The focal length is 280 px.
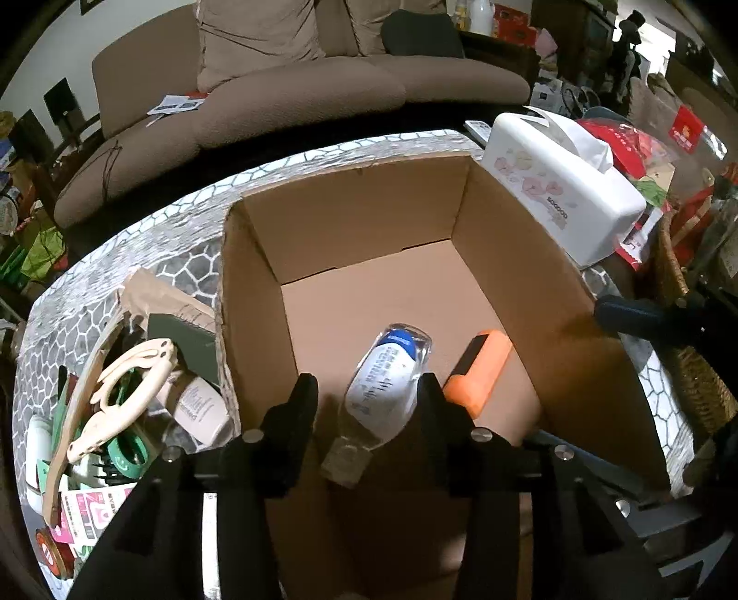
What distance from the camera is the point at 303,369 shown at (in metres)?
0.189

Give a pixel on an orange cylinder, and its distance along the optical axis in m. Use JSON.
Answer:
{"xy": [480, 374], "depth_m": 0.155}

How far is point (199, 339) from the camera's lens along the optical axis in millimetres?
161

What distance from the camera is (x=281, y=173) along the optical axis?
0.316m

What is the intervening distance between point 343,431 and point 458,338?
10.4 centimetres

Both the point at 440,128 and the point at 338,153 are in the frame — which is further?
the point at 440,128

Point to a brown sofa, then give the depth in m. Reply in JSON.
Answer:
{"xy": [277, 91], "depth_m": 0.595}

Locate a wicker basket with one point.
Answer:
[692,360]

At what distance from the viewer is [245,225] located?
0.161 metres

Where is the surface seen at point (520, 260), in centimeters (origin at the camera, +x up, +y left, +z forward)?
(3.2, -9.9, 16.5)

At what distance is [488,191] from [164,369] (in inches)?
9.41

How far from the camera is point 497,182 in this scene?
159mm

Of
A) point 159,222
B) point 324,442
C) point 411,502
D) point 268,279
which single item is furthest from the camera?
point 159,222

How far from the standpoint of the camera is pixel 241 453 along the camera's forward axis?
0.068 metres

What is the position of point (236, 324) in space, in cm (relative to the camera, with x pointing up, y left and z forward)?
(-0.6, 5.9, 11.8)

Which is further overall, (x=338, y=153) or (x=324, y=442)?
(x=338, y=153)

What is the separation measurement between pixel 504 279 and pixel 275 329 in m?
0.160

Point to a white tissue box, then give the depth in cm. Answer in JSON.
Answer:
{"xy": [558, 199], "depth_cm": 19.8}

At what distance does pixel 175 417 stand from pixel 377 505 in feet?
0.477

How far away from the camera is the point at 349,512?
0.457 feet

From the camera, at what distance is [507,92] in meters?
0.760

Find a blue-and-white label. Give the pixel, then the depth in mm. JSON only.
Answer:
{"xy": [387, 383], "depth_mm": 156}

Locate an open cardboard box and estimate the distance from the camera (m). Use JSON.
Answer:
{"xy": [350, 231], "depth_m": 0.201}
